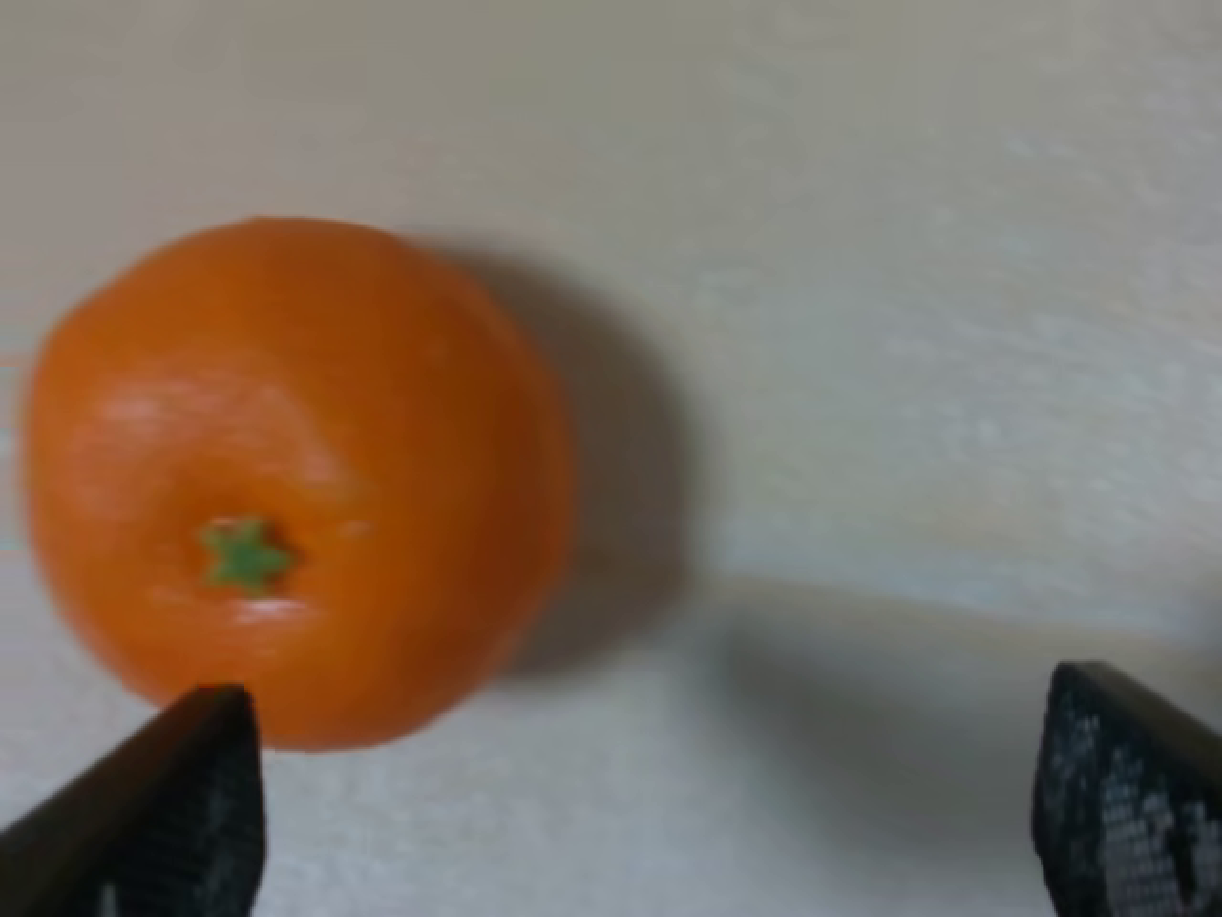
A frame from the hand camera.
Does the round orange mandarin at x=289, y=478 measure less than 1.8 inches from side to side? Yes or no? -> no
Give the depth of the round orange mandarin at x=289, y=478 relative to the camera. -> 14 centimetres, roughly.
